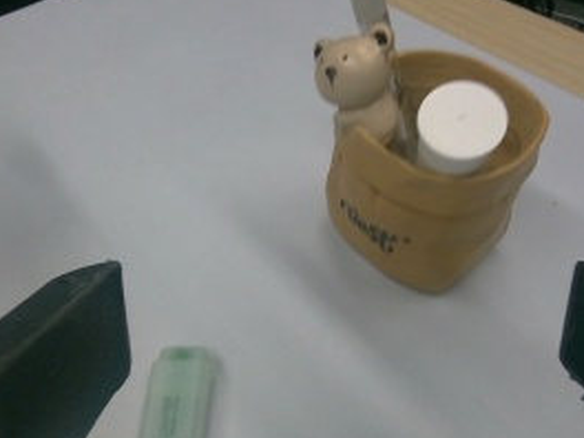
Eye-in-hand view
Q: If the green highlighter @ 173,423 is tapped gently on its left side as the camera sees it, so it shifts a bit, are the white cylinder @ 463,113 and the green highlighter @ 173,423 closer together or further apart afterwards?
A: Closer together
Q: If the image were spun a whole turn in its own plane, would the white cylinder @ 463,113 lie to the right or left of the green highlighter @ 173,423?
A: Right
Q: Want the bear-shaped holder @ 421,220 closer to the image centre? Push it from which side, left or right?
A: Right
